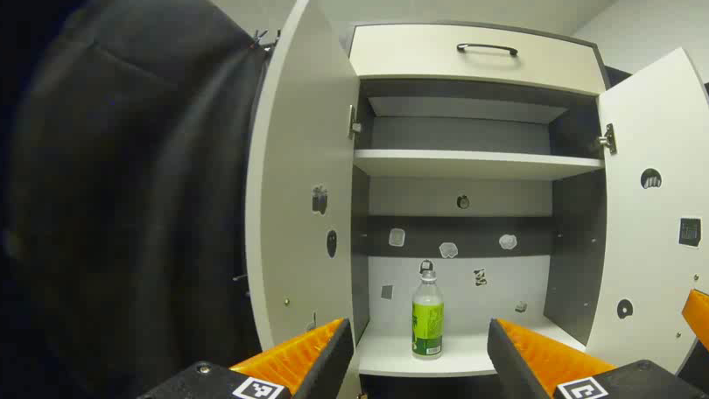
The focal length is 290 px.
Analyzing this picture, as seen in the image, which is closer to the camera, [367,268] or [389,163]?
[389,163]

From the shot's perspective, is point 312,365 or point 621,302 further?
point 621,302

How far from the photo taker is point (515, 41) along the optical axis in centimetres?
39.2

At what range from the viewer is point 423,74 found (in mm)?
432

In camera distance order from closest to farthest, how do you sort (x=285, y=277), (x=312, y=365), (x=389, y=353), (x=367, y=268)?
1. (x=312, y=365)
2. (x=285, y=277)
3. (x=389, y=353)
4. (x=367, y=268)

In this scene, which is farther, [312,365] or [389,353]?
[389,353]

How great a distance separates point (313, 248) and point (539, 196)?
0.597 metres

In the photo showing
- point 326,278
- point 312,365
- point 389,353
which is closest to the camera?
point 312,365

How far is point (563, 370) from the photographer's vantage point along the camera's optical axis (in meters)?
0.065

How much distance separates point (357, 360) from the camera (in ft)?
1.488

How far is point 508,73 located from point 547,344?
0.485 m

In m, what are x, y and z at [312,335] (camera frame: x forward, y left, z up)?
(0.132, 0.026, -0.081)

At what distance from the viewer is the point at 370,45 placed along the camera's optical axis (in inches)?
18.25

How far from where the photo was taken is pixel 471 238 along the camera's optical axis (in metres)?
0.635

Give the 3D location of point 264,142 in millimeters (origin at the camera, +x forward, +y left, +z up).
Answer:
(197, 68, 47)

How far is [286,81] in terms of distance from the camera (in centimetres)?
21.6

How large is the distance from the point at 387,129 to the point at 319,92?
1.477ft

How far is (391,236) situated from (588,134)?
53.0 cm

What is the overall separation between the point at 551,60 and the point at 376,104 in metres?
0.401

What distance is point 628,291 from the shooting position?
24.9 centimetres

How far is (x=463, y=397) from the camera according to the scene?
46.9cm

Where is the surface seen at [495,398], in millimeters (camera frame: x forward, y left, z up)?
(437, -291, -543)

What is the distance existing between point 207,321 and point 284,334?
2.342ft
